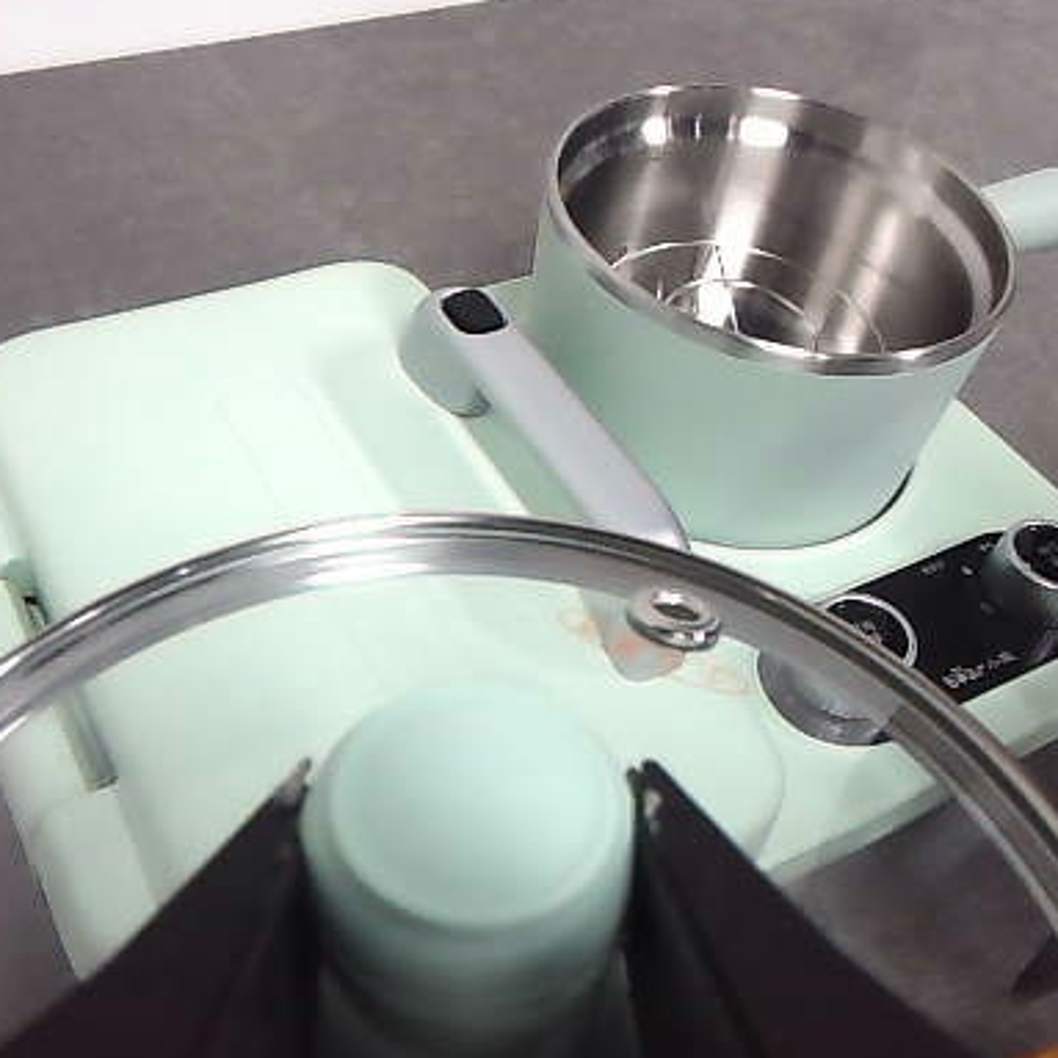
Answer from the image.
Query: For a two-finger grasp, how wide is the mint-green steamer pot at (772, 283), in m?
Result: 0.140 meters
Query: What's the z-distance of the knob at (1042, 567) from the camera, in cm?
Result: 41.5 centimeters
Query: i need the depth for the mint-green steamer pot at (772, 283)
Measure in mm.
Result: 484 millimeters
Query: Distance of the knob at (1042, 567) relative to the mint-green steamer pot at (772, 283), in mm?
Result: 146 millimeters
